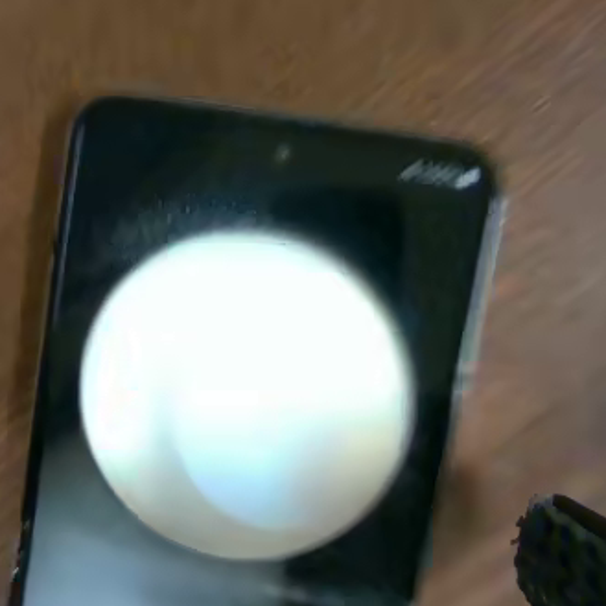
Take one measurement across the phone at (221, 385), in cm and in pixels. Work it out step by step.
Actual size ≈ 7.6 cm
Edge pixels: (41, 362), (454, 415)
Size in the image = √((454 − 41)² + (415 − 362)²) = 416 px
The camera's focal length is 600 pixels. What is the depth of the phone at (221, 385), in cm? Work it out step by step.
Distance = focal length × actual size ÷ size in the image = 600 × 7.6 ÷ 416 = 11.0 cm
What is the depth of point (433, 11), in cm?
10.4
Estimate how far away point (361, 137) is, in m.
0.104
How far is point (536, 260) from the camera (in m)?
0.105
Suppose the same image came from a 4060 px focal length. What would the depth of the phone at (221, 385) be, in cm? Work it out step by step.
Distance = focal length × actual size ÷ size in the image = 4060 × 7.6 ÷ 416 = 74.2 cm
